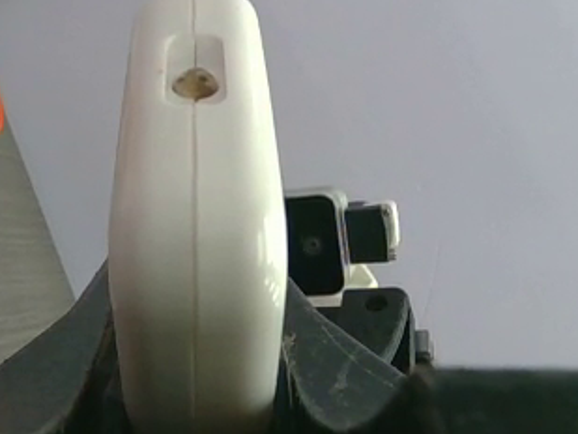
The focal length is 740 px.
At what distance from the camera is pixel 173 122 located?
7.8cm

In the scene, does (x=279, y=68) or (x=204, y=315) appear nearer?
(x=204, y=315)

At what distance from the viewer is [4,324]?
58.4 centimetres

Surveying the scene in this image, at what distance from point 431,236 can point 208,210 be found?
71.9 cm

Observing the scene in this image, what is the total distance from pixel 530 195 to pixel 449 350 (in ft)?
0.580

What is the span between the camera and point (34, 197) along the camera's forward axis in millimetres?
766

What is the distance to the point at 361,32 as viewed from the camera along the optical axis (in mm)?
798

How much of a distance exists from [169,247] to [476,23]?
777 millimetres

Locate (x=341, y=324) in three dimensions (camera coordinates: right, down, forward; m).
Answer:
(0.017, 0.036, 0.253)

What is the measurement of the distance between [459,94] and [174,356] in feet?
2.457

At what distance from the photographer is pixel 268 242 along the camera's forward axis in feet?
0.237

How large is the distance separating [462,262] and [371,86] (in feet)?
0.676

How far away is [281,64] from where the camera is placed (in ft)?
2.633

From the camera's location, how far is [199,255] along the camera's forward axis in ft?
0.228

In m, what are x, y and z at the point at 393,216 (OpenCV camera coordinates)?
(0.042, -0.001, 0.308)

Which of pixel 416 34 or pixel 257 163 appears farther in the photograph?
pixel 416 34

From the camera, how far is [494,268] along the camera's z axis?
766 mm

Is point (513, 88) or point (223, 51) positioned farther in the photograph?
point (513, 88)

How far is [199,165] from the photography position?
0.074 metres

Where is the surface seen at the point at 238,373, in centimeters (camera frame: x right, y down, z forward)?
(-0.5, 1.6, 7.5)

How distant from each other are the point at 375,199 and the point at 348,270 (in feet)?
1.586
